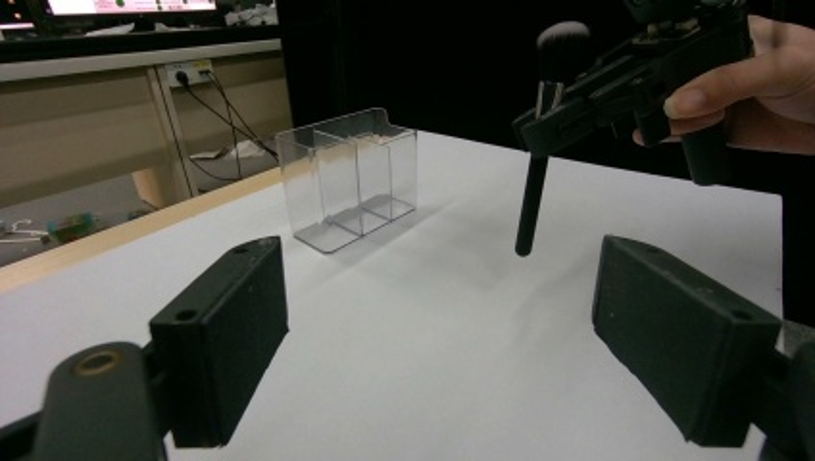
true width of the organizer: 13.0 centimeters
